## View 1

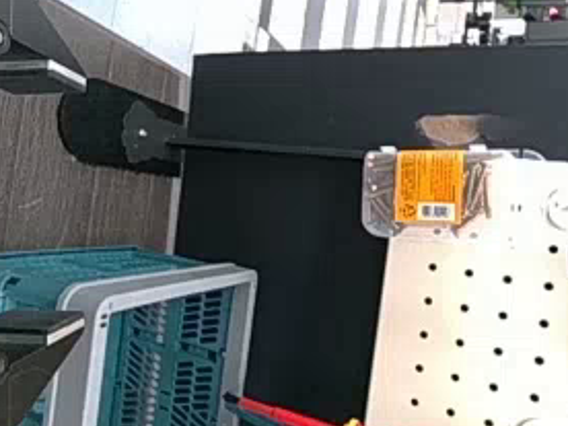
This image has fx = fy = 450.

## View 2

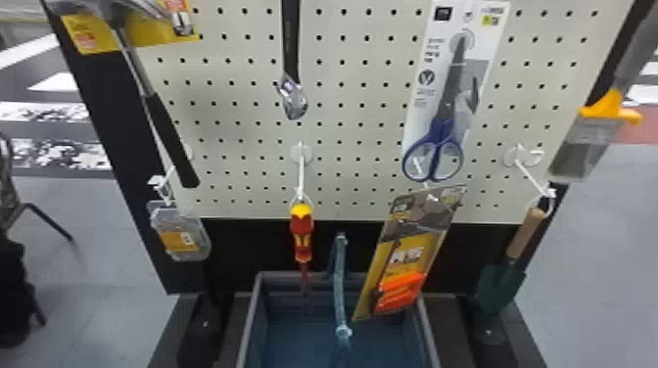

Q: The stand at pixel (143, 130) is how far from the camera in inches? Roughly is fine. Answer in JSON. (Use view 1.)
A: {"estimate_in": 19}
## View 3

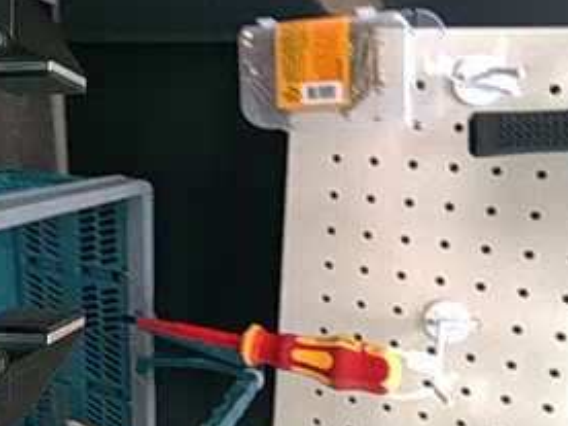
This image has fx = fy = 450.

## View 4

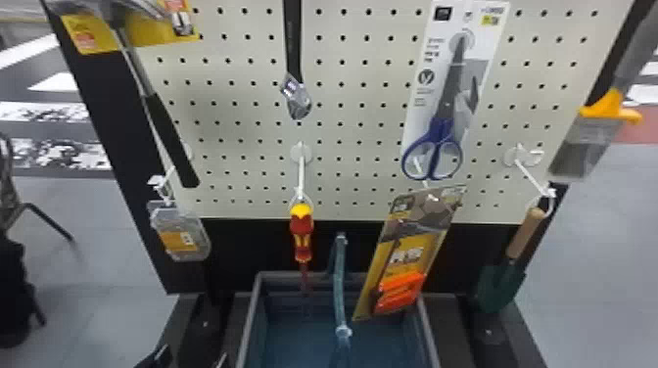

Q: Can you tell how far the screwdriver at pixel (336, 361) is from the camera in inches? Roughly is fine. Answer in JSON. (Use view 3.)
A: {"estimate_in": 11}
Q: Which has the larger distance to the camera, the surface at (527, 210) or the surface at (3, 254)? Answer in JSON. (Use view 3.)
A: {"estimate": "surface at (3, 254)"}
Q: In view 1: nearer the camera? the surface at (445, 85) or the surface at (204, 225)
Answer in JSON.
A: {"estimate": "surface at (445, 85)"}
